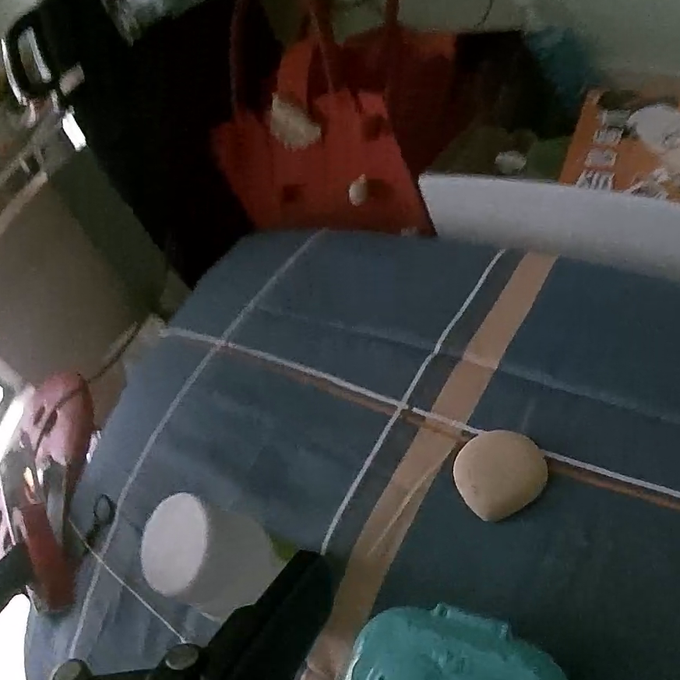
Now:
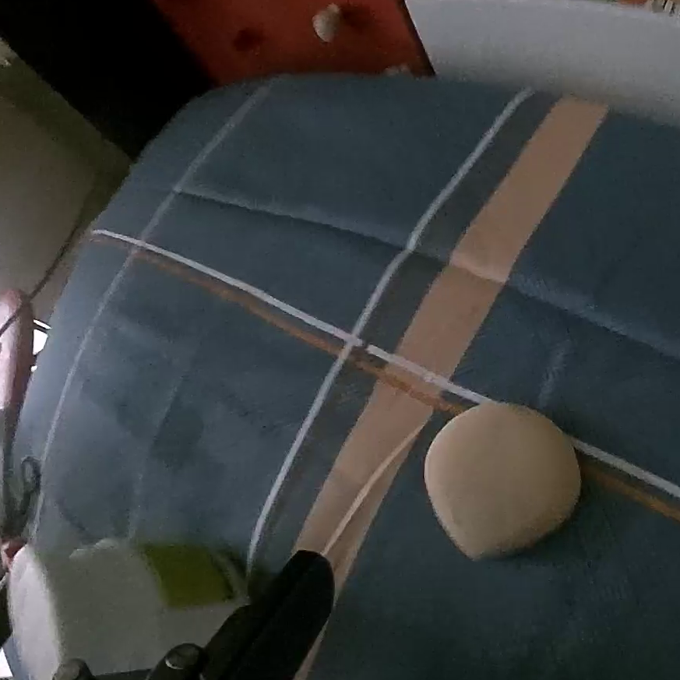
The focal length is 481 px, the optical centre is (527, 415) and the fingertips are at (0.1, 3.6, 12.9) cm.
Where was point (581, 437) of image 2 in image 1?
[547, 448]
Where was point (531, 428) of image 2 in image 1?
[516, 440]
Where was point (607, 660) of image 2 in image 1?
[573, 577]
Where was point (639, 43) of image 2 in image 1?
[576, 210]
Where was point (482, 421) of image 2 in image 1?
[488, 439]
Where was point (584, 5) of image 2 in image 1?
[539, 186]
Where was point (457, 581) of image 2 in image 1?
[476, 536]
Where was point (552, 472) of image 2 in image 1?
[530, 462]
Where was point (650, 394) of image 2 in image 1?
[586, 422]
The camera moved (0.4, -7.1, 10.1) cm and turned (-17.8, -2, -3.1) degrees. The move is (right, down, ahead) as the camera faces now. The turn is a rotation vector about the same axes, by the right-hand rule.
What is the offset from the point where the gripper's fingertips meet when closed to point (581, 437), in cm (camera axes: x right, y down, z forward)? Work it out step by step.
In image 1: (547, 448)
Lens distortion: small
Without the rotation = (547, 448) rotated by (17.8, 2, 3.1) degrees = (567, 298)
Parallax in y = 298 − 437 = -139 px
Pixels from centre = 298 − 415 = -117 px
Depth = (focal length × move down − pixels from centre × move ahead) ÷ parallax = (481 × (-7.1) − (-117) × 10.1) ÷ (-139) = (-3415.1 − (-1181.7)) ÷ (-139) = -2233.4 ÷ (-139) = 16.1 cm
Right of the camera = (x − centre x) × depth ÷ focal length = (581 − 527) × 16.1 ÷ 481 = 1.8 cm
Down from the camera = (y − centre y) × depth ÷ focal length = (437 − 415) × 16.1 ÷ 481 = 0.7 cm
Offset = (right, down, depth) − fingertips = (1.8, 0.7, 16.1) − (0.1, 3.6, 12.9) = (1.7, -2.9, 3.2) cm
Is that point where the fingertips would close? no
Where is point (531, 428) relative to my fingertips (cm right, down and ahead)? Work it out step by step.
In image 1: (516, 440)
Lens distortion: small
Without the rotation = (516, 440) rotated by (17.8, 2, 3.1) degrees = (536, 288)
Parallax in y = 288 − 428 = -140 px
Pixels from centre = 288 − 415 = -127 px
Depth = (focal length × move down − pixels from centre × move ahead) ÷ parallax = (481 × (-7.1) − (-127) × 10.1) ÷ (-140) = (-3415.1 − (-1282.7)) ÷ (-140) = -2132.4 ÷ (-140) = 15.2 cm
Right of the camera = (x − centre x) × depth ÷ focal length = (531 − 527) × 15.2 ÷ 481 = 0.1 cm
Down from the camera = (y − centre y) × depth ÷ focal length = (428 − 415) × 15.2 ÷ 481 = 0.4 cm
Offset = (right, down, depth) − fingertips = (0.1, 0.4, 15.2) − (0.1, 3.6, 12.9) = (0.0, -3.2, 2.3) cm
Is that point where the fingertips would close? no
